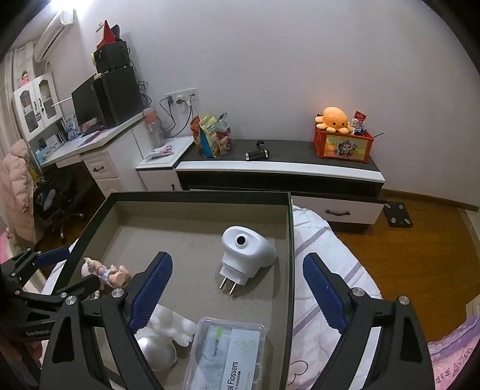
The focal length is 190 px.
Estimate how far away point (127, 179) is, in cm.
100.6
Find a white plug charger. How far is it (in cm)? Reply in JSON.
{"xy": [249, 252], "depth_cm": 16.3}
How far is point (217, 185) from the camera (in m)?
1.027
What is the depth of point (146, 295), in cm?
7.3
